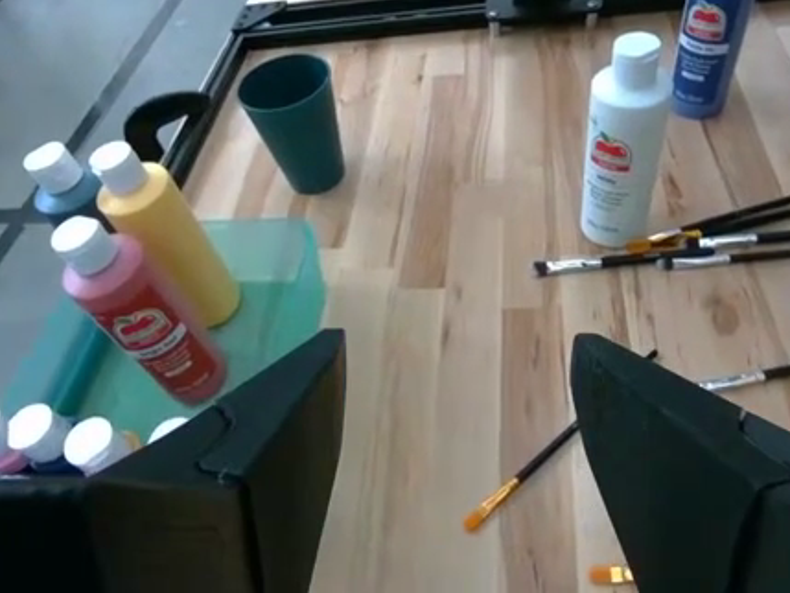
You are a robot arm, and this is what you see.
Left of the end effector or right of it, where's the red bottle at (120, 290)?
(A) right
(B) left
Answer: (B)
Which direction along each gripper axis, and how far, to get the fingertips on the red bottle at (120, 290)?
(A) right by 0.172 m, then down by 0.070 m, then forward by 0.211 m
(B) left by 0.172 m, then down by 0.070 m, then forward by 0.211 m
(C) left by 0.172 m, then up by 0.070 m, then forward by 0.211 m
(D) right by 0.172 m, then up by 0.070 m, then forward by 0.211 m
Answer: (B)
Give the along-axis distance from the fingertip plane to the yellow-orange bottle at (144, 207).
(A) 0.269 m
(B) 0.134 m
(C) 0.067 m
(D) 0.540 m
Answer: (A)
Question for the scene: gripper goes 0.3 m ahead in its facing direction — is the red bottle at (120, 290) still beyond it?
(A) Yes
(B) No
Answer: (B)
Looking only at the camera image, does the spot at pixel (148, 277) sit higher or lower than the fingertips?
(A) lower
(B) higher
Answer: (B)
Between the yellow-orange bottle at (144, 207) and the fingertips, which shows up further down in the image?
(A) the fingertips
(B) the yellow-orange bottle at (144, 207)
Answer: (A)
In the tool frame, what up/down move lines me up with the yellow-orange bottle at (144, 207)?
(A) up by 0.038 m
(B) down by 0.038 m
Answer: (B)
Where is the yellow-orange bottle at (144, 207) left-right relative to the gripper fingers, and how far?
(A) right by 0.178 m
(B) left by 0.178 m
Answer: (B)
